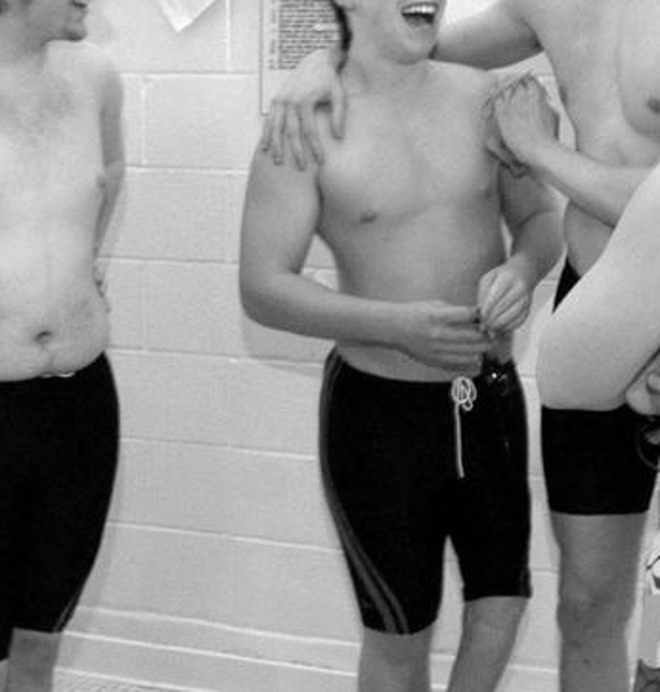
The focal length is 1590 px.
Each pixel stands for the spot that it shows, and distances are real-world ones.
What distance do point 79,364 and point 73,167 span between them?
285 mm

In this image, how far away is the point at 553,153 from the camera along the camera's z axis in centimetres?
220

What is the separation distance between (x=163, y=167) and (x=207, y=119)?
0.14 metres

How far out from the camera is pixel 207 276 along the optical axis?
10.9 feet

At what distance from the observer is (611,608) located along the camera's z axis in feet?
7.98

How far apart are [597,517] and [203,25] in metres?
1.41

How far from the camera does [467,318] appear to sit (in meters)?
2.30

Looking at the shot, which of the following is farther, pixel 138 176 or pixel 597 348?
pixel 138 176

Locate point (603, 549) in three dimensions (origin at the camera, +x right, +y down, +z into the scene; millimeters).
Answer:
(413, 308, 2391)

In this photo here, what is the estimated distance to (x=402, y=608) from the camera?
247 cm

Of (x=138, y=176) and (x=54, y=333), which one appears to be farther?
(x=138, y=176)

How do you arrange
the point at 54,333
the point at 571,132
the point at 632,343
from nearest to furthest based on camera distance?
1. the point at 632,343
2. the point at 54,333
3. the point at 571,132

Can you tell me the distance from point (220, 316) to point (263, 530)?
47cm

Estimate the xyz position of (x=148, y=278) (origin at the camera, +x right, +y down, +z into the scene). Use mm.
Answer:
(-385, -144, 3381)

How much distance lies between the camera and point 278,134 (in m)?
2.42

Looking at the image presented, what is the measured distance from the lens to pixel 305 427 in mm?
3319

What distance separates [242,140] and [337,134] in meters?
0.86

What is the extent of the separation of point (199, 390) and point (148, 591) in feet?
1.58

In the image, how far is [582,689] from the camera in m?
2.47

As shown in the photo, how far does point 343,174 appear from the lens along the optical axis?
7.93 ft

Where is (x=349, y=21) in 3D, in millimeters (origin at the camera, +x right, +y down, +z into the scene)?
(29, -496, 2447)

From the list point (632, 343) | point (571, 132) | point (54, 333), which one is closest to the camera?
point (632, 343)

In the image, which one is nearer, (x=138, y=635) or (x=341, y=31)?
(x=341, y=31)
